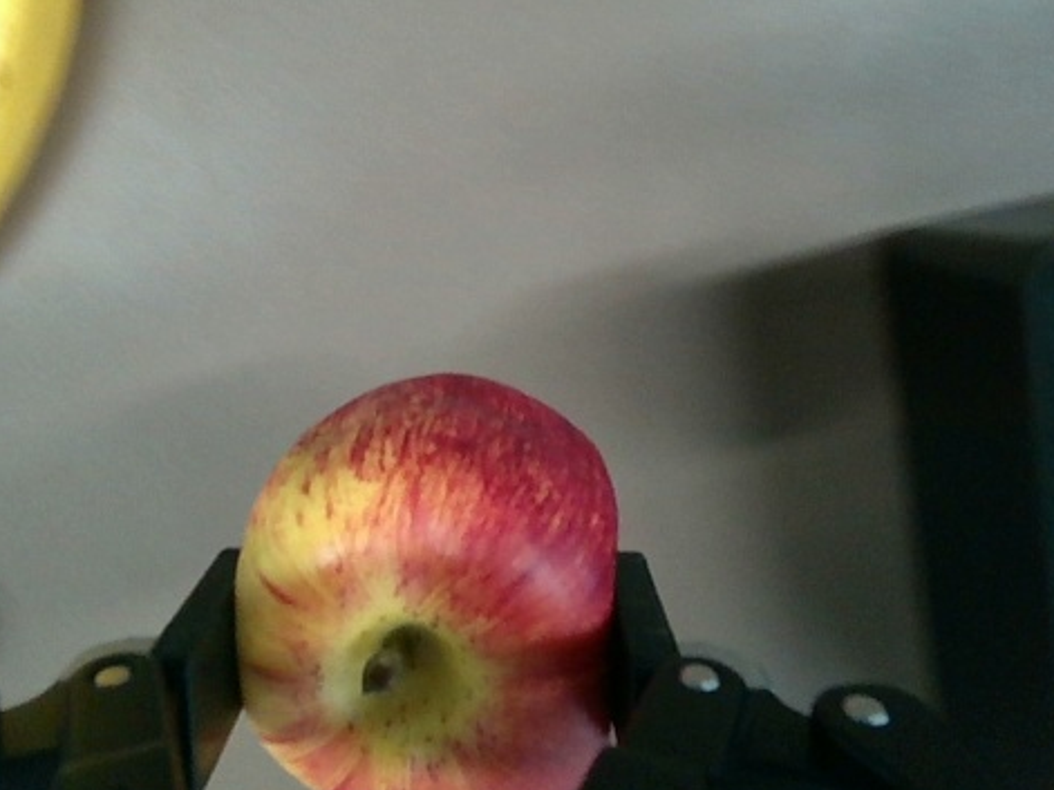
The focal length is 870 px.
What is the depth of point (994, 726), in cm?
27.0
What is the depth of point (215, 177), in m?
0.292
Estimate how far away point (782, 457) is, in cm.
30.8
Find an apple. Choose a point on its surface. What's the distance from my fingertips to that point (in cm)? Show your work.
Where the fingertips would meet: at (429, 619), depth ≈ 16.4 cm
Apple: at (428, 556), depth ≈ 12.5 cm
Forward = object depth - fingertip depth = 12.5 - 16.4 = -3.9 cm
Right of the fingertips ≈ 0.2 cm
Down from the fingertips ≈ -2.4 cm
Total distance = √(forward² + right² + down²) = √((-3.9)² + 0.2² + (-2.4)²) = 4.6 cm
